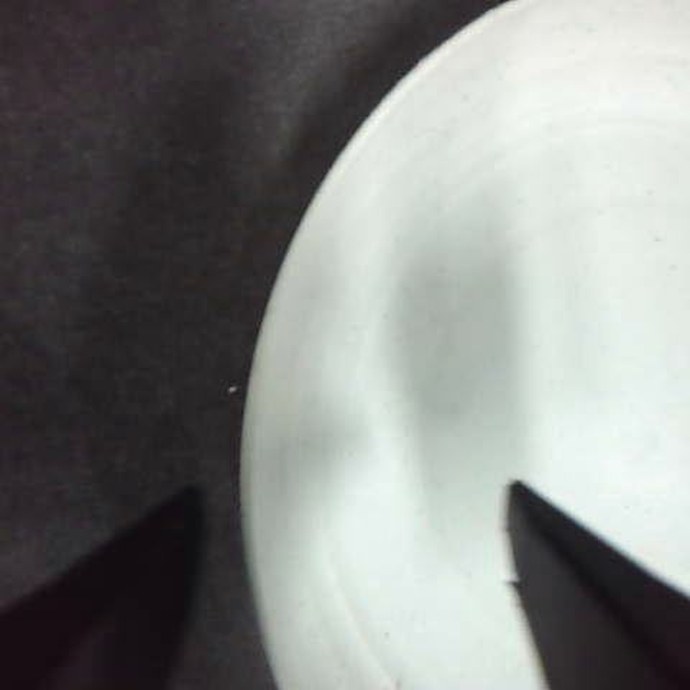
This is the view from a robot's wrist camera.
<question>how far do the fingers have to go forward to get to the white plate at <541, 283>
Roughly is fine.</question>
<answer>4 cm.</answer>
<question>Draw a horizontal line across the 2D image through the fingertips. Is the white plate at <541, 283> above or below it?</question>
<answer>Above.</answer>
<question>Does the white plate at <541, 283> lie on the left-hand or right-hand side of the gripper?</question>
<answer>Right.</answer>
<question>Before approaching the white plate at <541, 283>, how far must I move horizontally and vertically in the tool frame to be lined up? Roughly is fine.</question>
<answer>Right by 4 cm, up by 3 cm.</answer>
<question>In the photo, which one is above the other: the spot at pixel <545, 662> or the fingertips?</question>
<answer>The fingertips.</answer>
